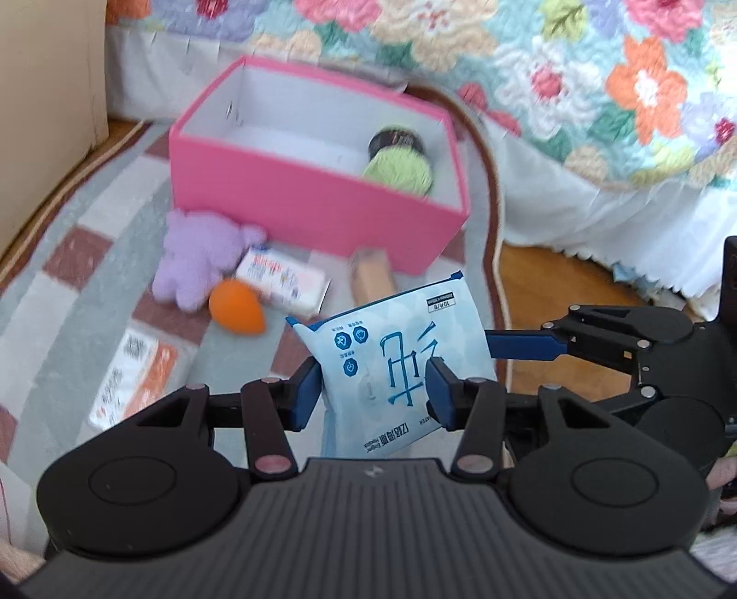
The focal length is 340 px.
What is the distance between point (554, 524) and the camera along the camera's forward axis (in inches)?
1.62

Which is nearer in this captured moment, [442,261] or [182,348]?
[182,348]

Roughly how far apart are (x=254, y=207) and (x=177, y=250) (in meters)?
0.084

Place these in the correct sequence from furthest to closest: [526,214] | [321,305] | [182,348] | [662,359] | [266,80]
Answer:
1. [526,214]
2. [266,80]
3. [321,305]
4. [182,348]
5. [662,359]

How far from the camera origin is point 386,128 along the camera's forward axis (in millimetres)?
414

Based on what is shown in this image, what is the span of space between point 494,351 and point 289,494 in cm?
17.2

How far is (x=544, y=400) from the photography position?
0.273ft

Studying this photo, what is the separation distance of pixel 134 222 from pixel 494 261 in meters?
0.448

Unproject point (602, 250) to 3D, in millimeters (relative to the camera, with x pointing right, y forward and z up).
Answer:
(439, 549, 65)

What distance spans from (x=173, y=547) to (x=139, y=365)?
8.38 inches

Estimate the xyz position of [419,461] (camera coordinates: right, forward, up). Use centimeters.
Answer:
(0.9, 6.1, -3.5)

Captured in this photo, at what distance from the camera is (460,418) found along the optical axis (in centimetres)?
10.3

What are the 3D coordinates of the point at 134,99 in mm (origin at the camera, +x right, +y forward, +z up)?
(-337, 349, 264)

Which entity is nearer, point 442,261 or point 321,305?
point 321,305

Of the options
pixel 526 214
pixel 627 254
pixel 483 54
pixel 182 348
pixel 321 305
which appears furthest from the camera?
pixel 627 254

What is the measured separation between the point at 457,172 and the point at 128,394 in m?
0.365

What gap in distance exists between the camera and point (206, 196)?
0.294m

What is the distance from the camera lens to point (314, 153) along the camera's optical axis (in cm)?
44.3

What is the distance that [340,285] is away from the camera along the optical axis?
13.56 inches

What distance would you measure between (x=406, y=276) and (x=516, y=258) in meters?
0.218

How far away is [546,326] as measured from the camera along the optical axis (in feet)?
0.626

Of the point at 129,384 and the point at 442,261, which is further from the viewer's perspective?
the point at 442,261

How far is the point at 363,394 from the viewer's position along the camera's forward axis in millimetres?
144
